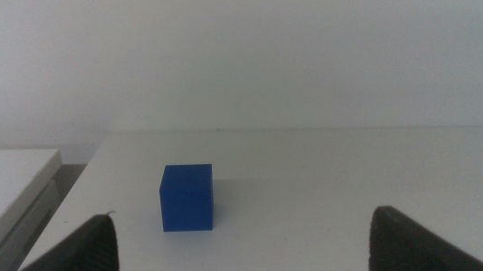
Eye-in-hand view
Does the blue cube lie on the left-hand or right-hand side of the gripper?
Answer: To reach the blue cube, the hand has to go left.
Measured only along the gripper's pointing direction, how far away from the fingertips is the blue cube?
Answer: The forward distance from the fingertips along the gripper's pointing direction to the blue cube is 0.258 meters.
